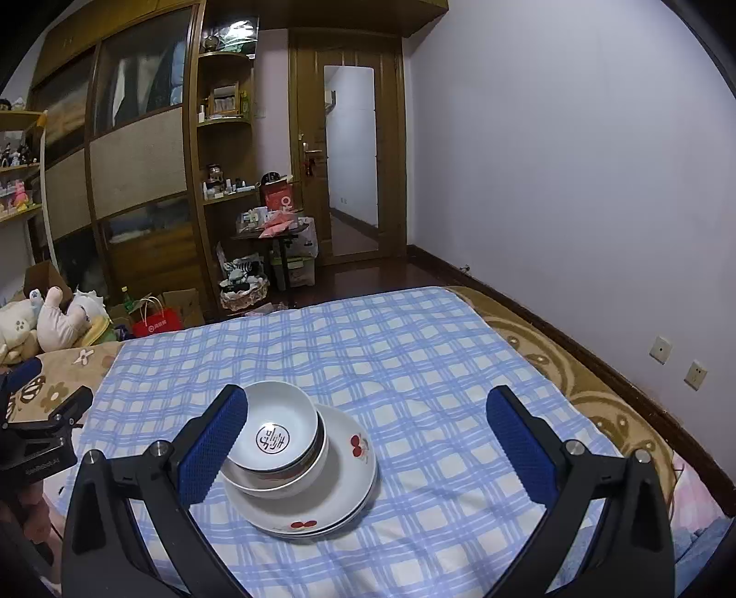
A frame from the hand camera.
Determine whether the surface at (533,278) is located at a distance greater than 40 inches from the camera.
Yes.
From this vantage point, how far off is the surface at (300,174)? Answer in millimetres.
Approximately 1869 millimetres.
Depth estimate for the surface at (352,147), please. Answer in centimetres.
The surface at (352,147) sits about 195.9 centimetres away.
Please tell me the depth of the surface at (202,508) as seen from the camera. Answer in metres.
I'd estimate 0.234 metres.
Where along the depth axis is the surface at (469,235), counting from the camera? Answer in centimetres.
Close to 169.8 centimetres.
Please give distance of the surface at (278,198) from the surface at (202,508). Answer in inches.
They're about 72.3 inches apart.
